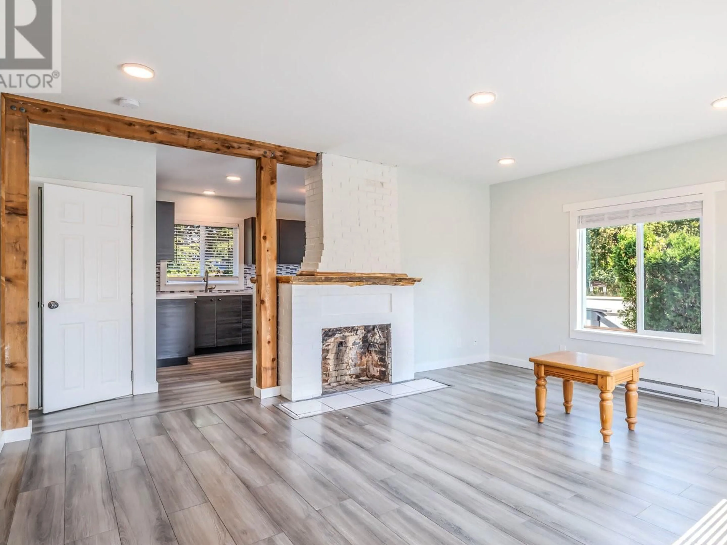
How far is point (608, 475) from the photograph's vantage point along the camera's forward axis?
102 inches

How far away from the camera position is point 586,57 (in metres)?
2.61

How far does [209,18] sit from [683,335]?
195 inches

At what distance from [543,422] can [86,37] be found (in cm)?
410

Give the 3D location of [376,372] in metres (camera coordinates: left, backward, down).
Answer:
(-0.16, -5.17, 1.20)

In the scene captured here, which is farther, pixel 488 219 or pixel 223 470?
pixel 488 219

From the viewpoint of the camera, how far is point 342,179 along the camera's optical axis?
4830 mm

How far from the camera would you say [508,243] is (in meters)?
6.02

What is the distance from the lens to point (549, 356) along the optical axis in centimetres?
370

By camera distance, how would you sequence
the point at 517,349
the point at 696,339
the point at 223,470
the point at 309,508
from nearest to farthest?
the point at 309,508
the point at 223,470
the point at 696,339
the point at 517,349

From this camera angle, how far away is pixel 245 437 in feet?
10.8

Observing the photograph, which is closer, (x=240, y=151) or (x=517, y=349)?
(x=240, y=151)

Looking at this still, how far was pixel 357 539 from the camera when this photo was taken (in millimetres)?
1982

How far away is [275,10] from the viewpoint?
2.21 metres

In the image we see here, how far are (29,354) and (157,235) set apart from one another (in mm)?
2511

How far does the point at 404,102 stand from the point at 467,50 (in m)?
0.80

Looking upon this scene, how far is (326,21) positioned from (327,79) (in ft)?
2.15

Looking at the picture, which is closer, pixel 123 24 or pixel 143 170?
pixel 123 24

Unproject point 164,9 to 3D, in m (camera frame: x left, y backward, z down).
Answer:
(0.98, -2.21, -1.30)

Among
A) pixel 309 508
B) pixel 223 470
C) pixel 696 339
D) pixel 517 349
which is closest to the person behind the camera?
pixel 309 508

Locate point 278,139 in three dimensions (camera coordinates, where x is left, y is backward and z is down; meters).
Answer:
(0.82, -4.24, -1.28)

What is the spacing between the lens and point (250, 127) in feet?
12.8

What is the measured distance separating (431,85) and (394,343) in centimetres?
290
